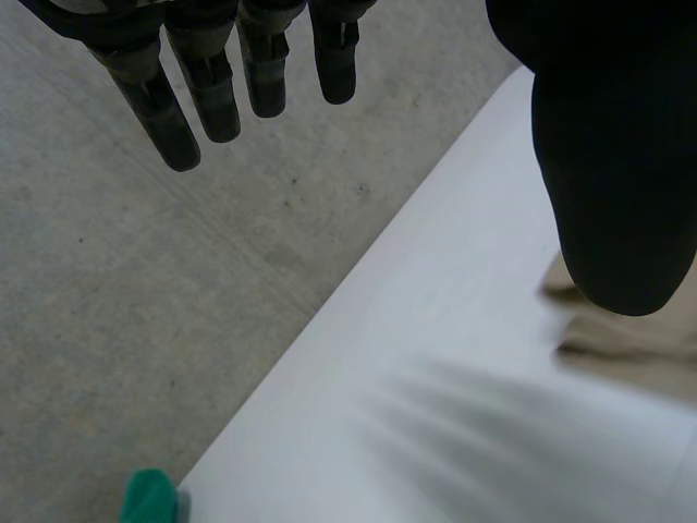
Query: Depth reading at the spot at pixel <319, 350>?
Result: 22.1 inches
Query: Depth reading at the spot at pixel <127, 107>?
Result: 23.2 inches
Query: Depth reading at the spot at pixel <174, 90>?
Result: 24.1 inches
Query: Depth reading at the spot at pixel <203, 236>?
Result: 24.6 inches
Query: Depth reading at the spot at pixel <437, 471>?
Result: 10.7 inches
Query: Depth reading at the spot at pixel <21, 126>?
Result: 21.2 inches
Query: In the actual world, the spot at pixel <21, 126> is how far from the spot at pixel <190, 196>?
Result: 8.5 inches
